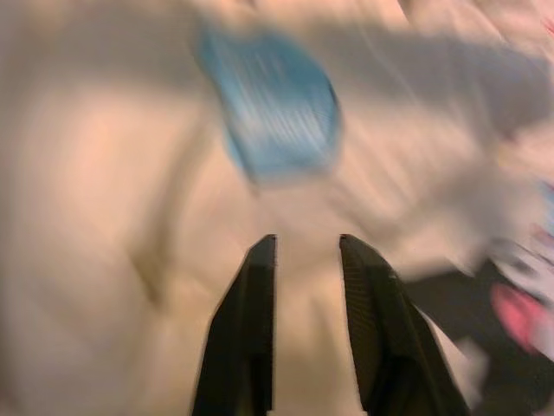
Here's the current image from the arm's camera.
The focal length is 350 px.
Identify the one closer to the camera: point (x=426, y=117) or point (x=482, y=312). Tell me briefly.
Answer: Point (x=426, y=117), by the look of it.
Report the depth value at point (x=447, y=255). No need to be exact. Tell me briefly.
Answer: 9in, roughly.
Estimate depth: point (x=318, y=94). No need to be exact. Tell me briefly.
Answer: Around 7in.
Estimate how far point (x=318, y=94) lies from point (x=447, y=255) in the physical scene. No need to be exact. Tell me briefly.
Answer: Looks like 5in.
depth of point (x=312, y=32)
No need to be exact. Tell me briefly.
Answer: Approximately 7in.
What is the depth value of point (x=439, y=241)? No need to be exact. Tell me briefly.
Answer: Point (x=439, y=241) sits about 9in away.
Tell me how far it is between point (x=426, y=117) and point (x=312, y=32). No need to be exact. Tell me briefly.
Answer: I'd say 3in.
